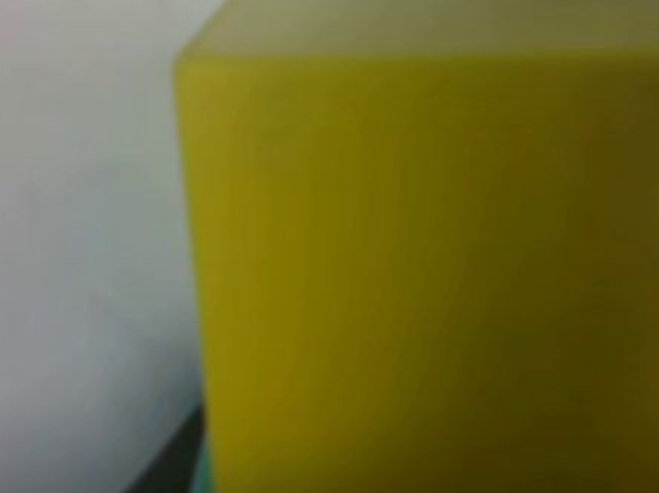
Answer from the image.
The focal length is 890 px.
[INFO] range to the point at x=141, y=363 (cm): 12.8
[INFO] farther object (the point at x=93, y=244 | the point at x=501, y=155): point at x=93, y=244
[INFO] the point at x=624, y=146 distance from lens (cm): 7.6
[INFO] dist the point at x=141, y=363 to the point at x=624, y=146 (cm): 7.8
